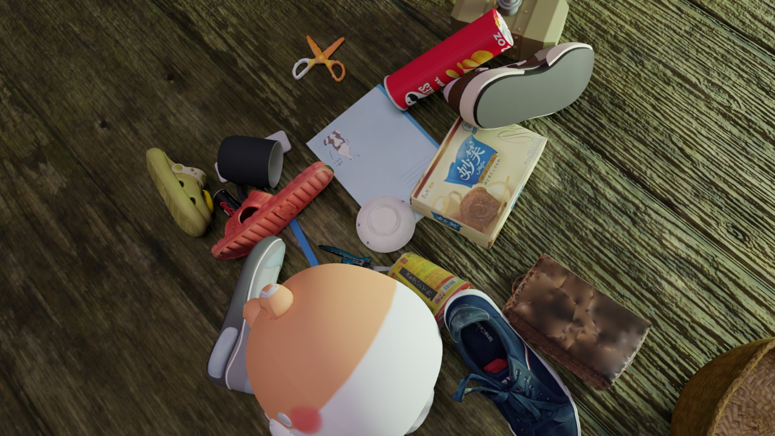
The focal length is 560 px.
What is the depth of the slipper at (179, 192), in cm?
100.8
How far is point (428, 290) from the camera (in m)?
0.838
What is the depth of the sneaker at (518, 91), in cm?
94.1
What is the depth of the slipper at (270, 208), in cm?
95.3
